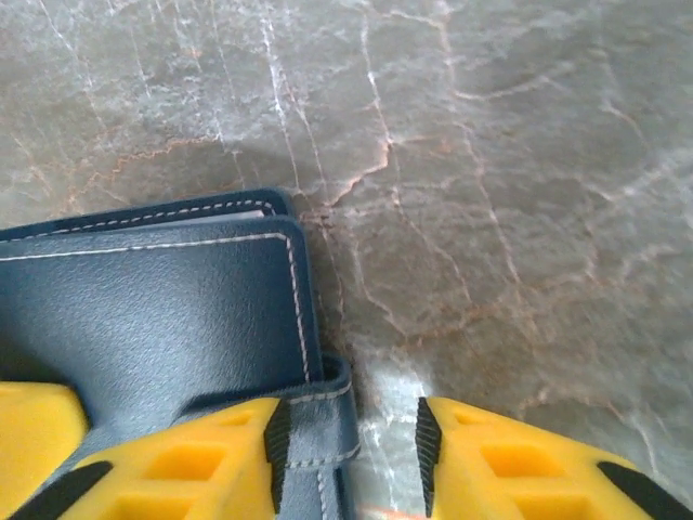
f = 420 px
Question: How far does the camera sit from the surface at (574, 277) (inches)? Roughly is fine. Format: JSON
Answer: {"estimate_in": 3}

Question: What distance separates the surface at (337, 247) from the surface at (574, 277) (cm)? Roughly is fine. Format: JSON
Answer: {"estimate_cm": 5}

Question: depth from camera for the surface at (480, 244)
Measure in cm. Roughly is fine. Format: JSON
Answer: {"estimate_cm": 8}

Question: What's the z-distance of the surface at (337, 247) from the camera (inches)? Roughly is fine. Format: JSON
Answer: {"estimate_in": 4}

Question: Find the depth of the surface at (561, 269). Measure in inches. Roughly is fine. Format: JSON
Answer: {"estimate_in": 3}

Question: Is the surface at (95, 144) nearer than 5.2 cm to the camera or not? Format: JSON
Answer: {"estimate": false}

